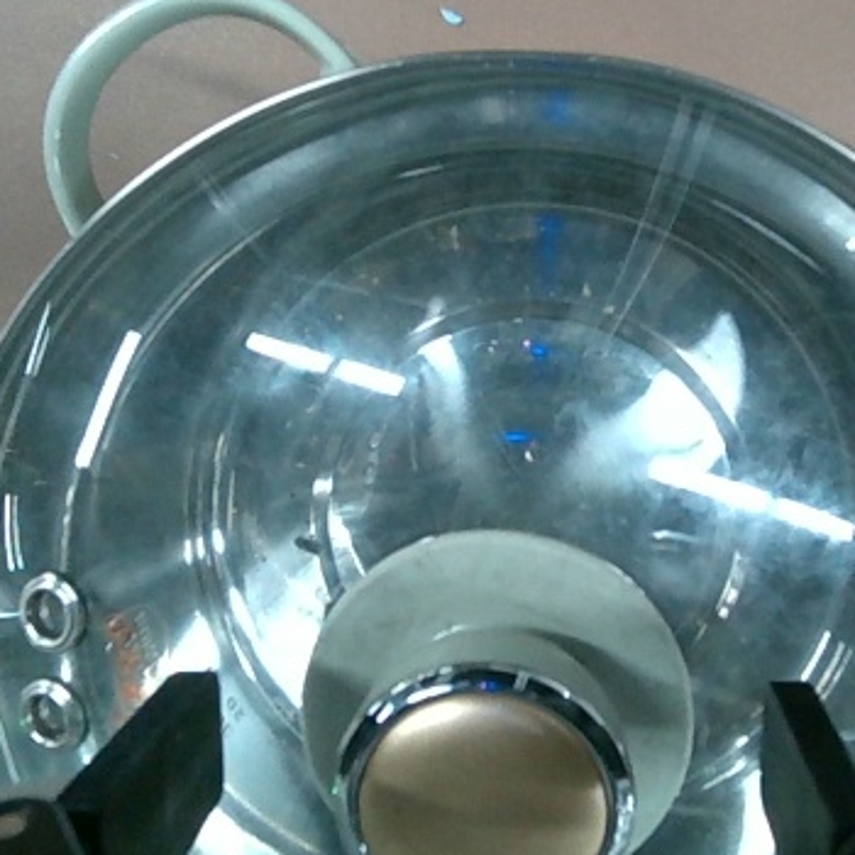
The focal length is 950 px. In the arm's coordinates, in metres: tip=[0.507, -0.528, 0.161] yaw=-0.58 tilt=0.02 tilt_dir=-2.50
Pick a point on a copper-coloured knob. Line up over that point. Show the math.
Copper-coloured knob: pixel (489, 800)
Spot straight below the gripper: (493, 732)
Error right in the image ≈ 0.001 m
Error up in the image ≈ 0.003 m
Image right, in the arm's axes = (cos(yaw), sin(yaw)) = (cos(-0.58), sin(-0.58)) = (0.836, -0.548)
Image up, in the arm's axes = (-sin(yaw), cos(yaw)) = (0.548, 0.836)
Move = error right * image right + error up * image up = 0.001 * (0.836, -0.548) + 0.003 * (0.548, 0.836) = (0.002, 0.002) m
Target = tip + move = (0.507, -0.528) + (0.002, 0.002) = (0.509, -0.526) m
Length of the move = sqrt(0.002^2 + 0.002^2) = 0.003 m
Already lined up (within 0.02 m)? 0.003 < 0.02, so yes
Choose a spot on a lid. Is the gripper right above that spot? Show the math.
Lid: pixel (497, 365)
Spot straight below the gripper: (493, 732)
Error right in the image ≈ -0.001 m
Error up in the image ≈ 0.059 m
Image right, in the arm's axes = (cos(yaw), sin(yaw)) = (cos(-0.58), sin(-0.58)) = (0.836, -0.548)
Image up, in the arm's axes = (-sin(yaw), cos(yaw)) = (0.548, 0.836)
Move = error right * image right + error up * image up = -0.001 * (0.836, -0.548) + 0.059 * (0.548, 0.836) = (0.031, 0.050) m
Target = tip + move = (0.507, -0.528) + (0.031, 0.050) = (0.538, -0.478) m
Length of the move = sqrt(0.031^2 + 0.050^2) = 0.059 m
Lined up (within 0.02 m)? 0.059 >= 0.02, so no
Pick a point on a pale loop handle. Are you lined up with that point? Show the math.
Pale loop handle: pixel (125, 30)
Spot straight below the gripper: (493, 732)
Error right in the image ≈ -0.073 m
Error up in the image ≈ 0.130 m
Image right, in the arm's axes = (cos(yaw), sin(yaw)) = (cos(-0.58), sin(-0.58)) = (0.836, -0.548)
Image up, in the arm's axes = (-sin(yaw), cos(yaw)) = (0.548, 0.836)
Move = error right * image right + error up * image up = -0.073 * (0.836, -0.548) + 0.130 * (0.548, 0.836) = (0.010, 0.149) m
Target = tip + move = (0.507, -0.528) + (0.010, 0.149) = (0.517, -0.379) m
Length of the move = sqrt(0.010^2 + 0.149^2) = 0.149 m
Lined up (within 0.02 m)? 0.149 >= 0.02, so no
